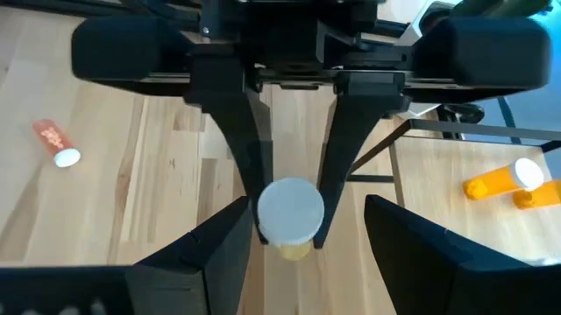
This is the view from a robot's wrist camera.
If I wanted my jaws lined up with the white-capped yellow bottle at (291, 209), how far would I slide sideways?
0.8 centimeters to the left
